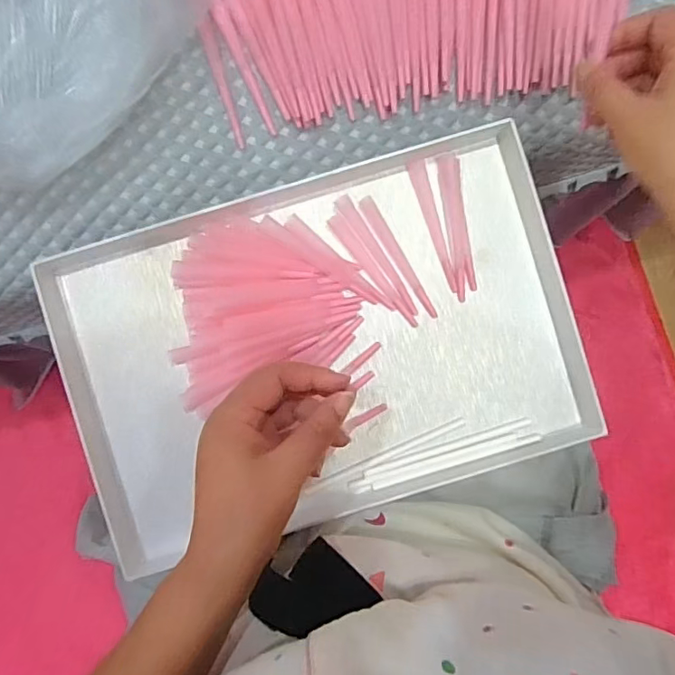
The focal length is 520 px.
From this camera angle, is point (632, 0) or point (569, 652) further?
point (632, 0)

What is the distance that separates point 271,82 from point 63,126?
16.3 cm

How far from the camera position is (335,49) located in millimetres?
425

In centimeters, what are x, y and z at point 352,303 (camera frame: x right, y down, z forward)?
(1.2, -2.7, 41.5)

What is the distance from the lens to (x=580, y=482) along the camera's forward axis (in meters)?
0.438

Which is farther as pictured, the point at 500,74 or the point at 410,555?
the point at 500,74

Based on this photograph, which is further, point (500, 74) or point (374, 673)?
point (500, 74)

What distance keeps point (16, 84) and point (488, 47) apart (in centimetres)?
38.4

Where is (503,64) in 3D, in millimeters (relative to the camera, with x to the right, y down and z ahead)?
(138, -226, 433)

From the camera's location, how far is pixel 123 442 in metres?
0.409

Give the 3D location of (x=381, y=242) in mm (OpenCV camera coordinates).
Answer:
(35, -76, 416)

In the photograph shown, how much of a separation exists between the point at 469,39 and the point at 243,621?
479 mm

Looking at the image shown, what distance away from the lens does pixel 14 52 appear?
0.417 metres

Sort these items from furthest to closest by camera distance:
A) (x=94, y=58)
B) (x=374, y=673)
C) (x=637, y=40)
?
1. (x=94, y=58)
2. (x=637, y=40)
3. (x=374, y=673)

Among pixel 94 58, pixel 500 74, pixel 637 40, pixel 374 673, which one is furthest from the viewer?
pixel 500 74

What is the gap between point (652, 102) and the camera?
1.011ft

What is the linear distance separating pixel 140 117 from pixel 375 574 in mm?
397

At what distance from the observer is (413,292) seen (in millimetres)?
418

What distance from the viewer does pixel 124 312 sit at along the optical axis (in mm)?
418

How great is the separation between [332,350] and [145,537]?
209 millimetres

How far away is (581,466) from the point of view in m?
0.438

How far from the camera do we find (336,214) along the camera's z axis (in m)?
0.412

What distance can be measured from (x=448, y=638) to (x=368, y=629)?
0.121 feet
